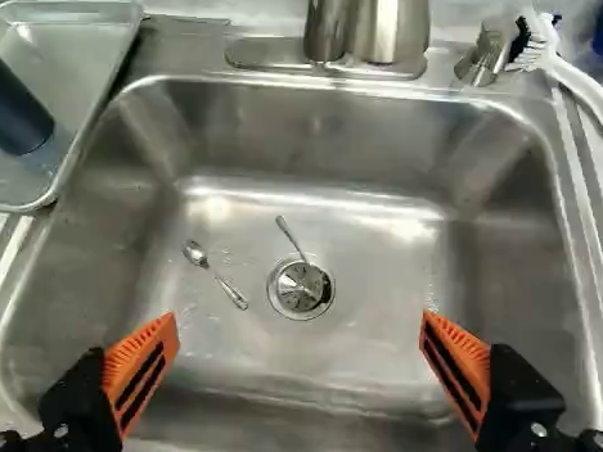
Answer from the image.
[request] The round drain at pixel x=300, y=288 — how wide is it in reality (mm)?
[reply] 109 mm.
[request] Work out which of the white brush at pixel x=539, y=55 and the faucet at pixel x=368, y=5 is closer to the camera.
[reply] The faucet.
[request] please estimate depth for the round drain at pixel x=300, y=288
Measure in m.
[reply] 0.514 m.
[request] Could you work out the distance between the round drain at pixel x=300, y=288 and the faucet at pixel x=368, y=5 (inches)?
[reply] 16.0 in.
